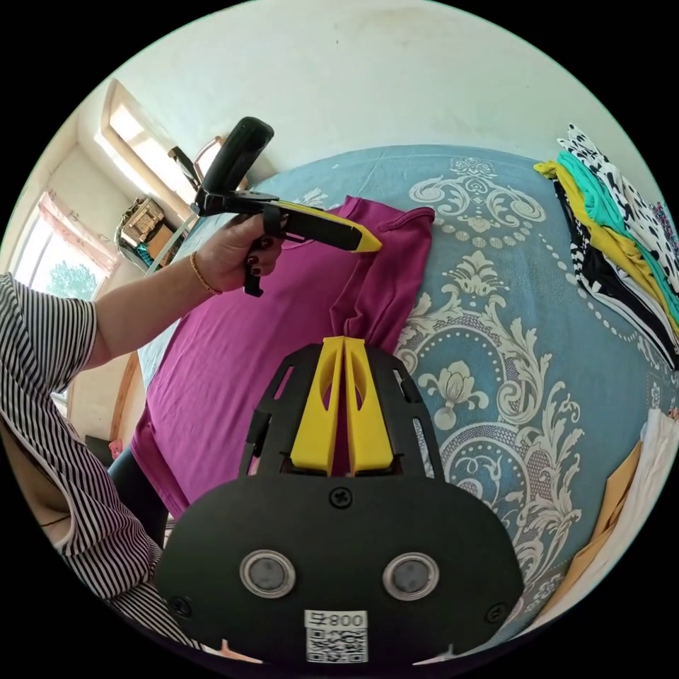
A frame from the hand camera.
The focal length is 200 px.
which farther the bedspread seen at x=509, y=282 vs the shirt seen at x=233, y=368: shirt
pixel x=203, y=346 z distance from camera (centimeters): 30.6
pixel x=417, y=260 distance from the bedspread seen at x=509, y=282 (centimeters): 10.6
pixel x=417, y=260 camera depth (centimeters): 20.5
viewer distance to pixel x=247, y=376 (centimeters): 23.3
